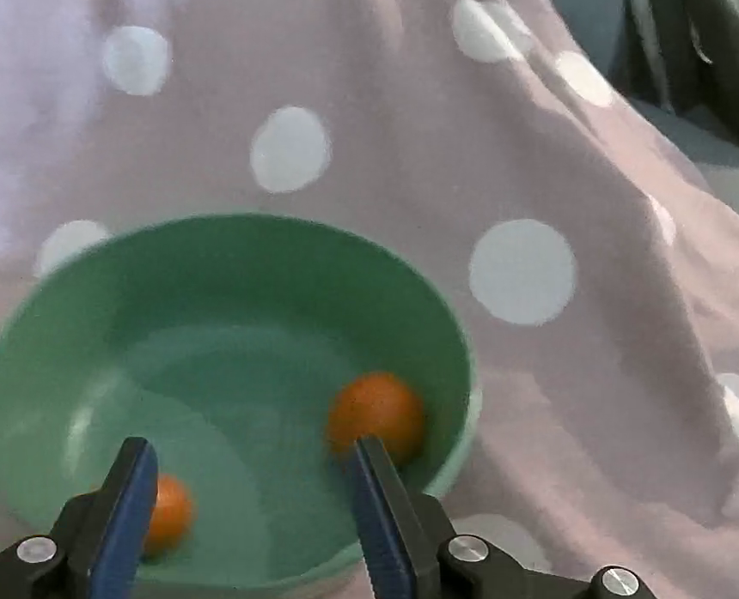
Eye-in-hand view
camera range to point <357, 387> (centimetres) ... 23.6
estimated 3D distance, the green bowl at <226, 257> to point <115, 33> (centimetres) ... 27.2
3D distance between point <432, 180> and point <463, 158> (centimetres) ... 2.7
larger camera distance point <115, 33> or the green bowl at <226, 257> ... point <115, 33>
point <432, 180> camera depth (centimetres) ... 35.6
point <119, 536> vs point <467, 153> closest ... point <119, 536>
